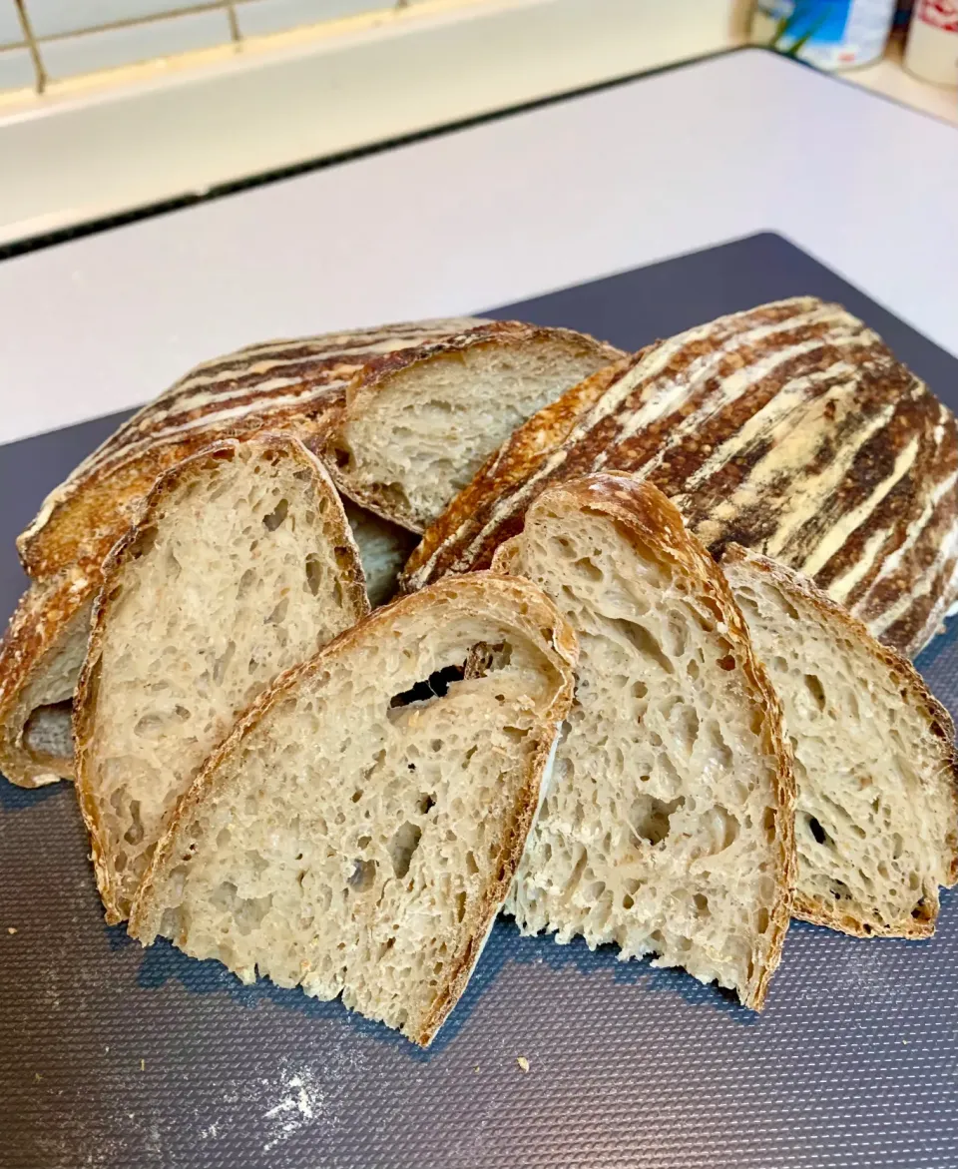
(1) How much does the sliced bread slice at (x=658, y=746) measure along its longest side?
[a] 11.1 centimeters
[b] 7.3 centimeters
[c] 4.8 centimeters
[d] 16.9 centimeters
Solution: a
